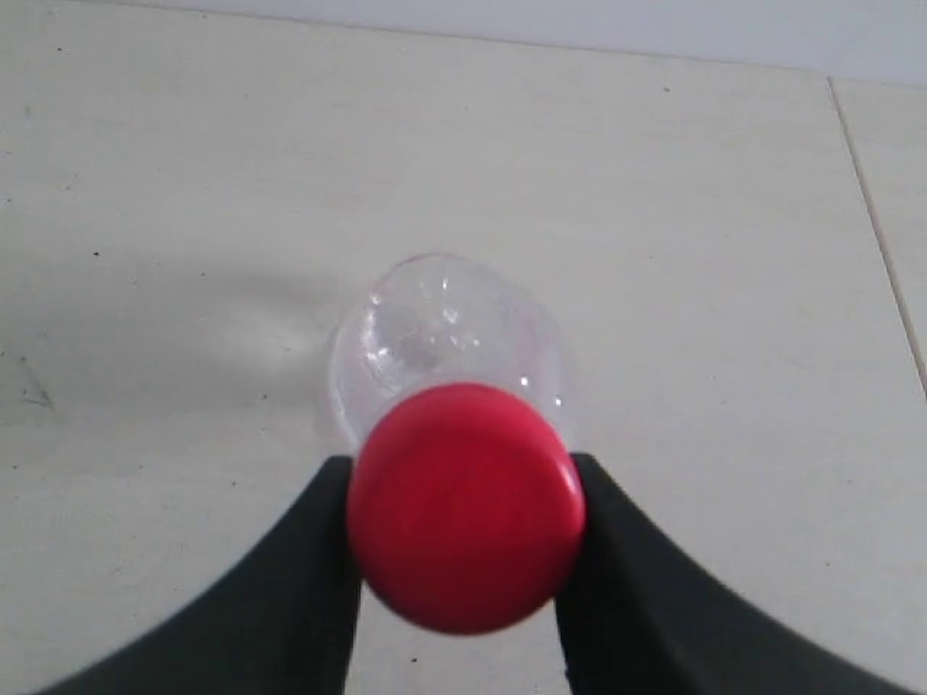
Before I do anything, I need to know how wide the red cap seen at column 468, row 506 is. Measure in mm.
30 mm.
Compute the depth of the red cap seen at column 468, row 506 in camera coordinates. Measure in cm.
8.9 cm.
